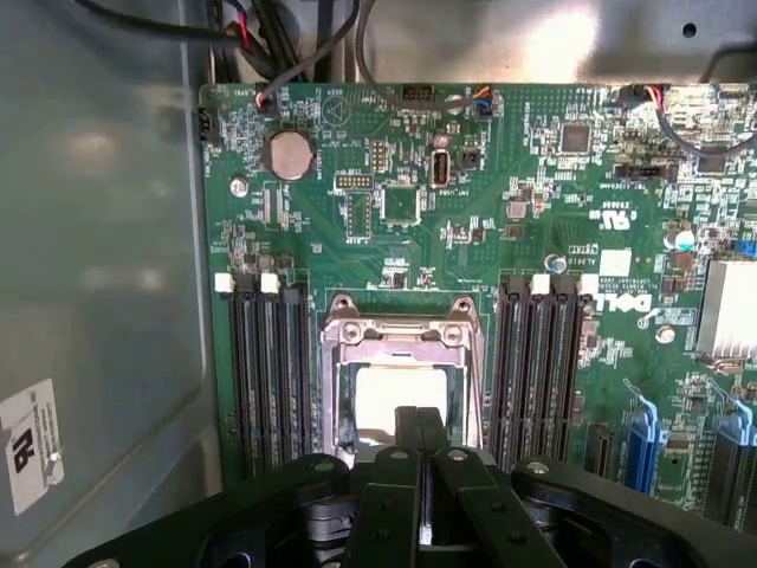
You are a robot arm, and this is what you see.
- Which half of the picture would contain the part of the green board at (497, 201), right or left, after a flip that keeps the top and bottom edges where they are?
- left
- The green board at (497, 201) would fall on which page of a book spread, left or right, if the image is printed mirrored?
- left
